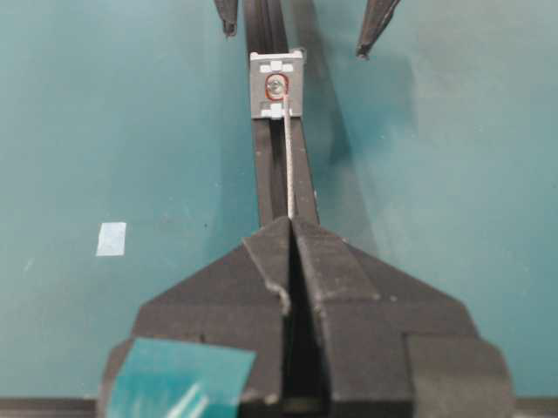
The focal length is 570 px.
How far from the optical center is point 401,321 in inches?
3.25

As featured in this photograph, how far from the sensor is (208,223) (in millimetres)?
235

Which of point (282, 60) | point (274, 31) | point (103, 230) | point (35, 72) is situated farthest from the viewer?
point (35, 72)

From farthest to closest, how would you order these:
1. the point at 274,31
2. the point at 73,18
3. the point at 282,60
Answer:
the point at 73,18 > the point at 274,31 > the point at 282,60

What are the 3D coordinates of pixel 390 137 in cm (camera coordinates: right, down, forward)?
(5.6, -3.9, 27.5)

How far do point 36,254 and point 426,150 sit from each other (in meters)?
0.178

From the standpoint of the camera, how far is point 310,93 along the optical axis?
29.8 centimetres

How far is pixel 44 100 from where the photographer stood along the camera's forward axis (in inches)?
11.44

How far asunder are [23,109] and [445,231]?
0.698 ft

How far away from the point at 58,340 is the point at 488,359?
0.538 feet

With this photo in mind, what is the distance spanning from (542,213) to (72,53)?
25.8cm

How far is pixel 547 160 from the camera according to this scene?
0.265 metres

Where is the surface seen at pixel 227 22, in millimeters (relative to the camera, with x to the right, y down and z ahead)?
(-21, -87, 253)

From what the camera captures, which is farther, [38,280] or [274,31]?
[274,31]

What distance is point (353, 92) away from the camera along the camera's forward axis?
11.78 inches

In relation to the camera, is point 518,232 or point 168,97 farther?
point 168,97

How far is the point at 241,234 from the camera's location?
0.759 feet

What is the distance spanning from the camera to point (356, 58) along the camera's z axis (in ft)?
1.054

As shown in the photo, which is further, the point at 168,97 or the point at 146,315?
the point at 168,97

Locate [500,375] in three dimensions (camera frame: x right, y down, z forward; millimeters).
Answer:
(28, 20, 72)

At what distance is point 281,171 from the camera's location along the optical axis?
205 mm
